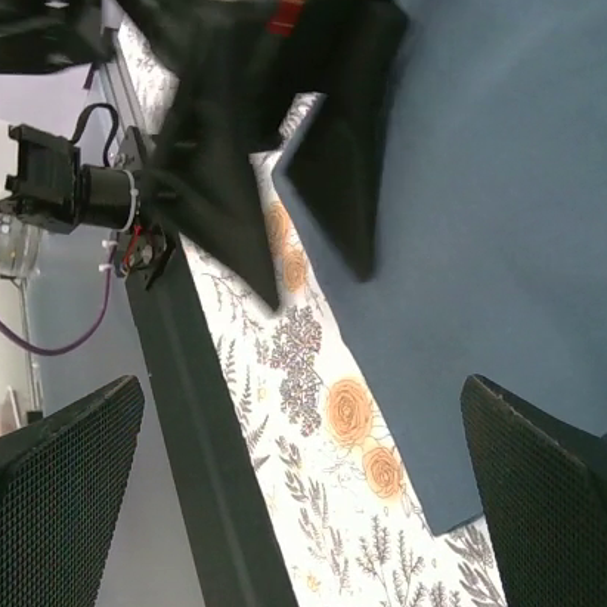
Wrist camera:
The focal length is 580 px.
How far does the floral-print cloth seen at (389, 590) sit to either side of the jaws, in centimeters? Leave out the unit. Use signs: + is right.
4.5

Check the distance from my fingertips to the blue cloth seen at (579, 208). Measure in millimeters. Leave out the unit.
135

